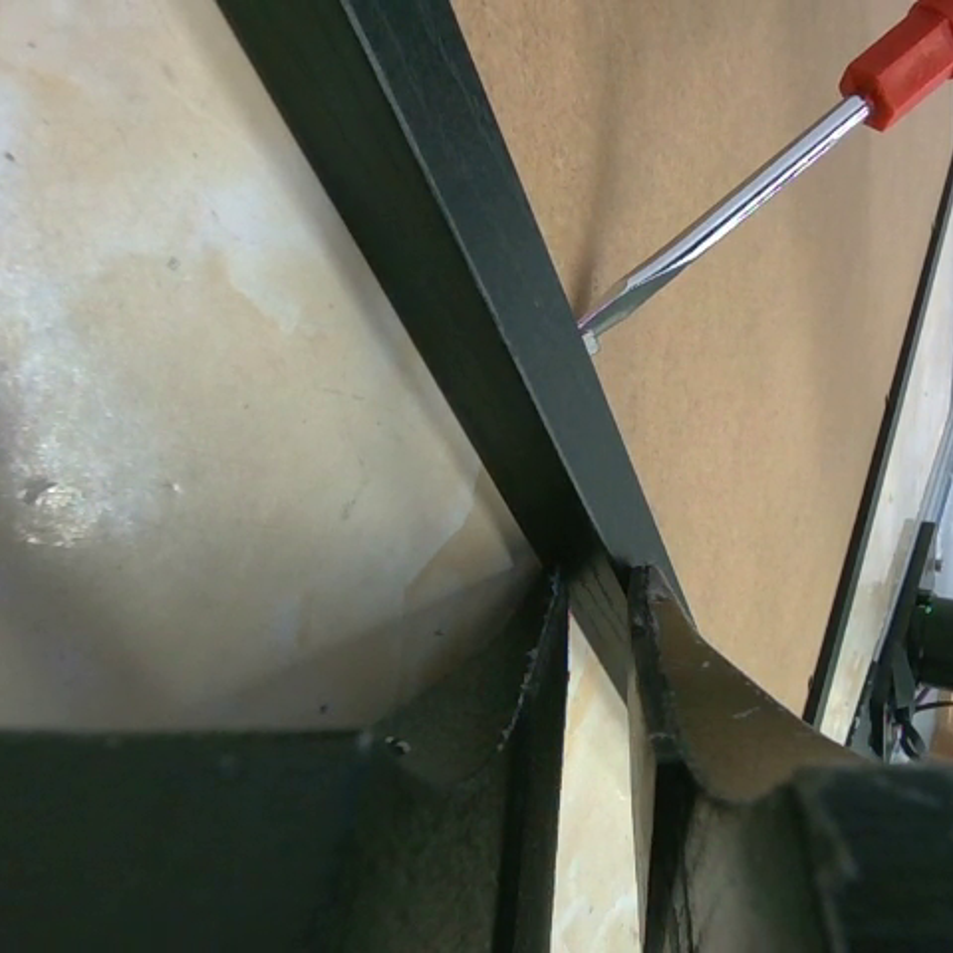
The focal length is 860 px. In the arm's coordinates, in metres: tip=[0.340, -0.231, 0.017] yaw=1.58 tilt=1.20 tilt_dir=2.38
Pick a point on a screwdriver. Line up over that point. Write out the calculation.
Screwdriver: pixel (940, 48)
Where the gripper would land: (594, 587)
Offset right in the picture ~ 0.021 m
Offset up in the picture ~ 0.087 m
Picture right, in the arm's axes = (cos(yaw), sin(yaw)) = (cos(1.58), sin(1.58)) = (-0.009, 1.000)
Picture up, in the arm's axes = (-sin(yaw), cos(yaw)) = (-1.000, -0.009)
Move = offset right * picture right + offset up * picture up = 0.021 * (-0.009, 1.000) + 0.087 * (-1.000, -0.009) = (-0.087, 0.020) m
Target = tip + move = (0.340, -0.231) + (-0.087, 0.020) = (0.253, -0.211) m
Length of the move = sqrt((-0.087)**2 + 0.020**2) = 0.089 m
Lined up to begin with (within 0.02 m)? 0.089 >= 0.02, so no
